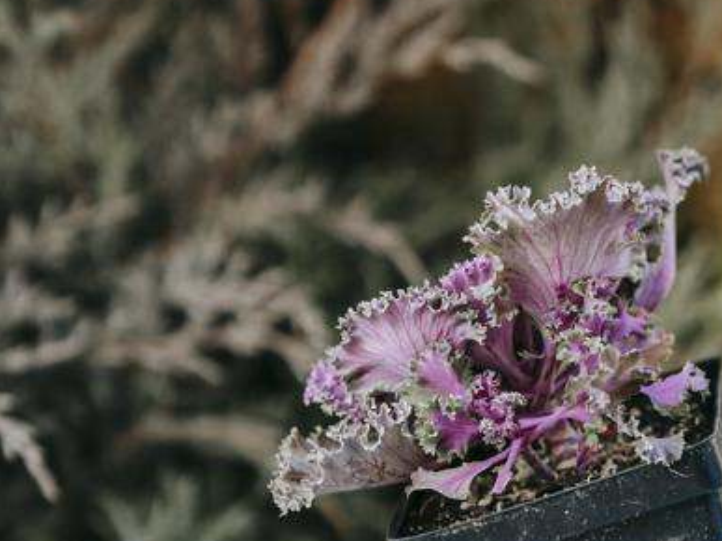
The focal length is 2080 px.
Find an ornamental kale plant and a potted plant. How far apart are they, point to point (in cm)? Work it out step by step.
Ornamental kale plant: at (510, 353), depth ~ 66.9 cm
Potted plant: at (547, 450), depth ~ 68.1 cm
Gap across the image ~ 3.5 cm
Depth gap = 68.1 - 66.9 = 1.2 cm
Total distance = sqrt(gap across the image**2 + depth gap**2) = sqrt(3.5**2 + 1.2**2) = 3.7 cm
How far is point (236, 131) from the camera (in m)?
0.951
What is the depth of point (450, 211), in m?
1.052
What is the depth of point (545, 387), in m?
0.670
